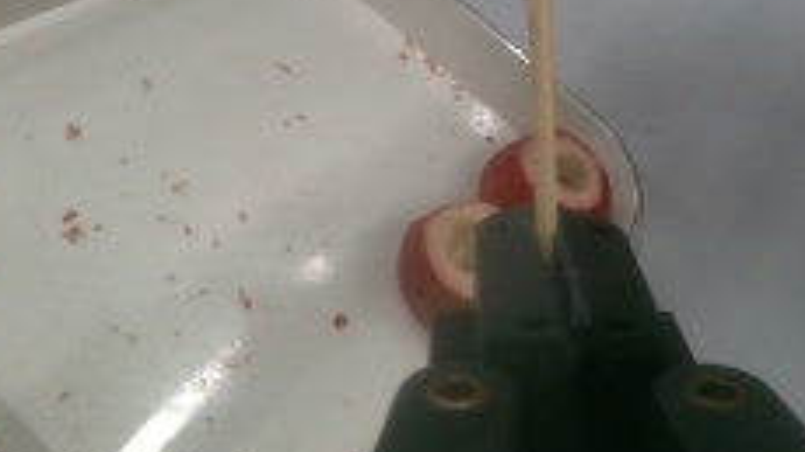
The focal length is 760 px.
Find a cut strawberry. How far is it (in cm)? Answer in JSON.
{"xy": [435, 257], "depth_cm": 15.9}
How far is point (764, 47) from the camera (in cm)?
27.8
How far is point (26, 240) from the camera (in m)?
0.152
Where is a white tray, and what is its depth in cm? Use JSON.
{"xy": [138, 110], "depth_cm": 17.7}
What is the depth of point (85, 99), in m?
0.174
